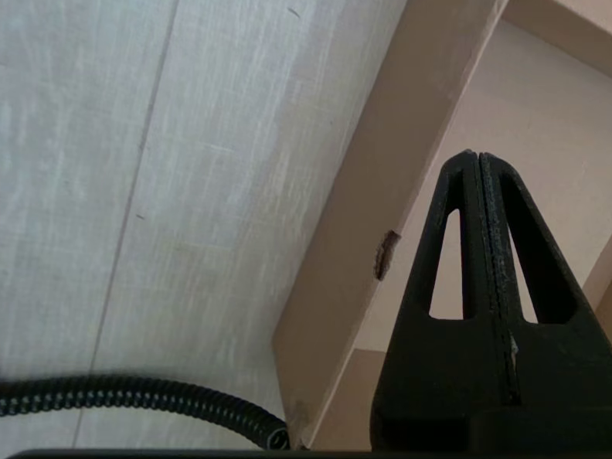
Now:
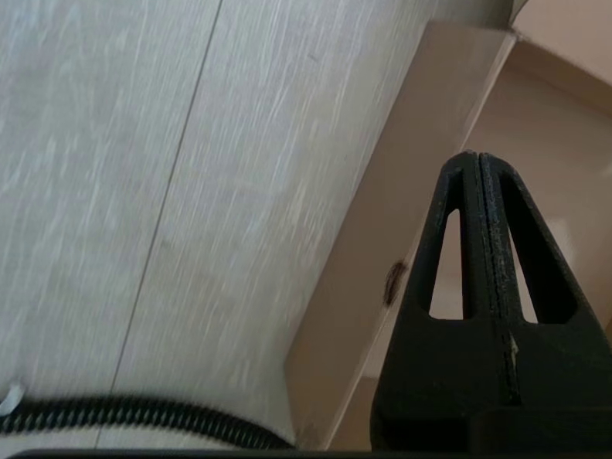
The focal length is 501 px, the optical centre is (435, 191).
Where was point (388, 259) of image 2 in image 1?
[379, 228]
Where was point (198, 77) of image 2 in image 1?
[167, 34]
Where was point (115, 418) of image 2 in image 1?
[96, 399]
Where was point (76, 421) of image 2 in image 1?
[54, 403]
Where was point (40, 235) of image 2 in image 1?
[2, 208]
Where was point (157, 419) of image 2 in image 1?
[140, 399]
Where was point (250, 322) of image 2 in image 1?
[235, 297]
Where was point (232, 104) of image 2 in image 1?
[206, 64]
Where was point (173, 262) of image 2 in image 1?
[150, 235]
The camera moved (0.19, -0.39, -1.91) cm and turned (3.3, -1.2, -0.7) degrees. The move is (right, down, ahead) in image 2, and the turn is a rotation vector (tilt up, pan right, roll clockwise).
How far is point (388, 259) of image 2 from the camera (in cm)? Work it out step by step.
Match in image 1: (379, 228)
Lens distortion: small
Without the rotation = (379, 228) rotated by (-3.3, 1.2, 0.7) degrees = (389, 256)
Shift in y = 256 - 259 = -3 px, too small to triangulate
Depth: about 28.7 cm
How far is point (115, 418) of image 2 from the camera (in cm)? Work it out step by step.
Match in image 1: (96, 399)
Lens distortion: small
Without the rotation = (96, 399) rotated by (-3.3, 1.2, 0.7) degrees = (100, 426)
Shift in x = 100 - 115 = -15 px
Pixels from centre = 100 - 435 = -335 px
Depth = (focal length * move right - pixels from centre * move ahead) / shift = (501 * 0.19 - (-335) * (-1.91)) / (-15) = (95.19 - 639.85) / (-15) = -544.66 / (-15) = 36.3 cm
